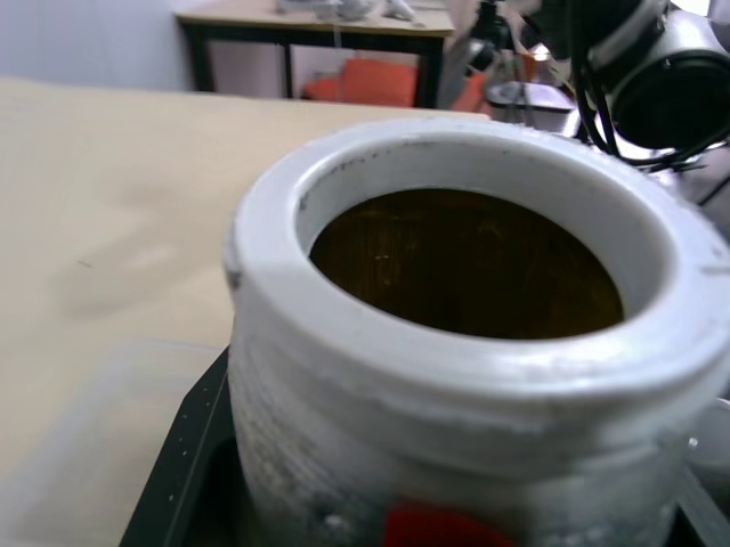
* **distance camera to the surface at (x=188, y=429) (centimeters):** 6.6
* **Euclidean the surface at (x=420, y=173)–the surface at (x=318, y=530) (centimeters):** 5.3
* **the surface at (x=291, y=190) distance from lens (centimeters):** 6.1
